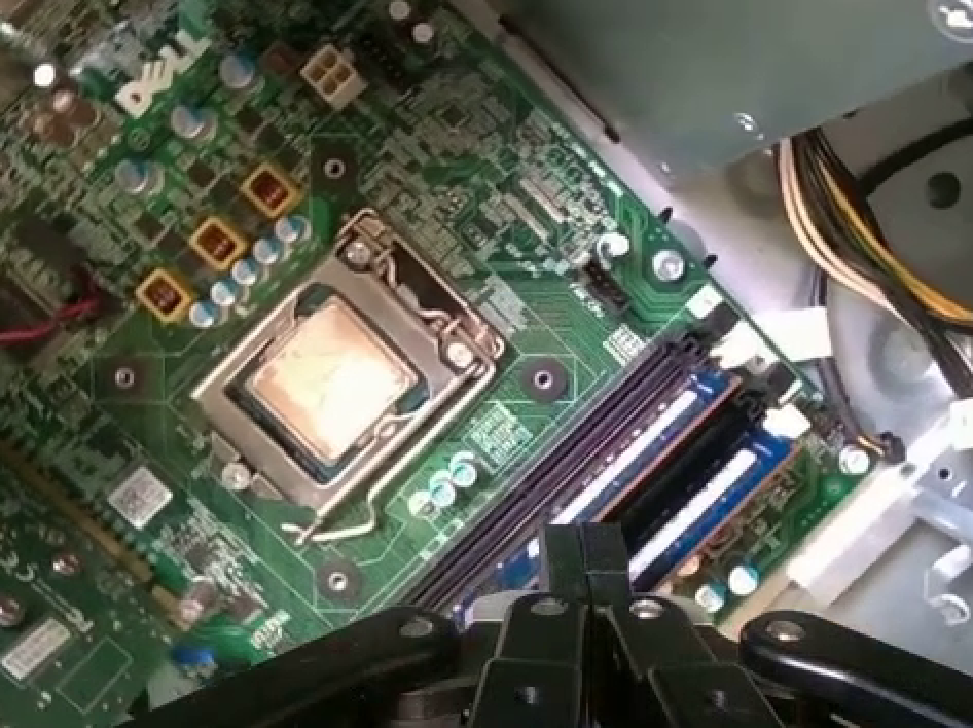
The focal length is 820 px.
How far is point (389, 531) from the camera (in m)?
0.210
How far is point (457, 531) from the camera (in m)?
0.211
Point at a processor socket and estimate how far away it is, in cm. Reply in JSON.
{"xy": [371, 356], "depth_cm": 20.2}
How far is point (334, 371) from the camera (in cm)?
20.2
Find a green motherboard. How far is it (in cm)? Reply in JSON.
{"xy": [289, 272], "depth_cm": 20.1}
